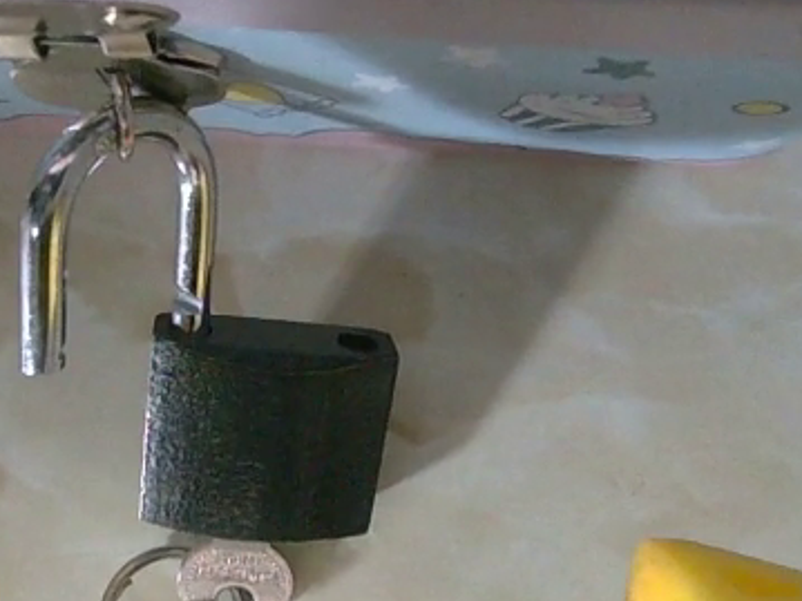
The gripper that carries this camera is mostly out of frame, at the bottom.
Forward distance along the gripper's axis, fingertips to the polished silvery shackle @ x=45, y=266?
0.5 in
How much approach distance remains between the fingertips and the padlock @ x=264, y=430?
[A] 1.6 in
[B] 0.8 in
[B]
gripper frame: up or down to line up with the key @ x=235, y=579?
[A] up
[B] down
[B]
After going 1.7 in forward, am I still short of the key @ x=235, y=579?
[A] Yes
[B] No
[B]
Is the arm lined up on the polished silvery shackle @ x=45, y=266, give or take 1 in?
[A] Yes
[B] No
[B]
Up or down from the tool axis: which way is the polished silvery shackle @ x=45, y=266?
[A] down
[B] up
[B]
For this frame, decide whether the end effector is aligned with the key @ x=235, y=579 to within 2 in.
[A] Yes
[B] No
[A]
